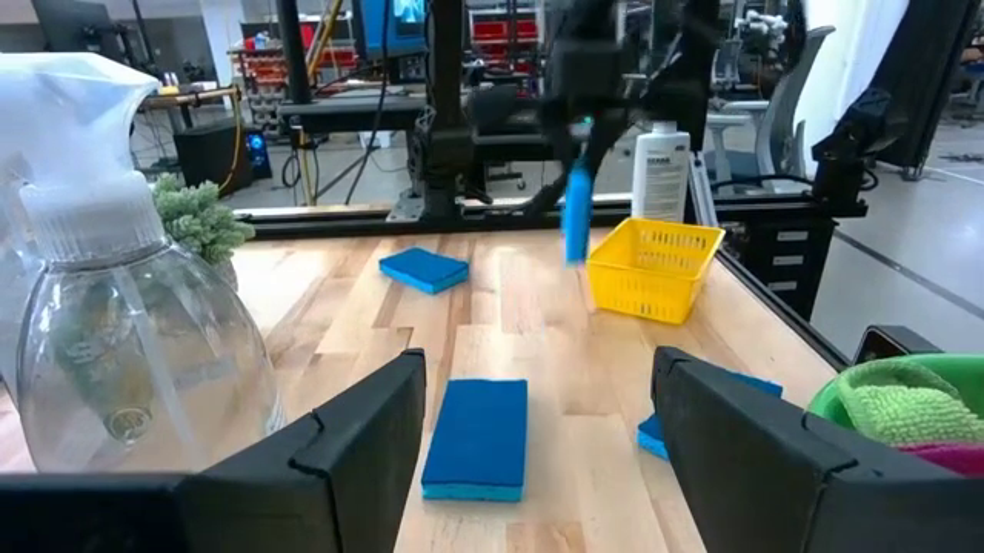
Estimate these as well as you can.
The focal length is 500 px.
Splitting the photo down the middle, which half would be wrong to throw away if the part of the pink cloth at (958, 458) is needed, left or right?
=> right
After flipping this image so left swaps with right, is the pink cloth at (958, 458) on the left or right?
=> left
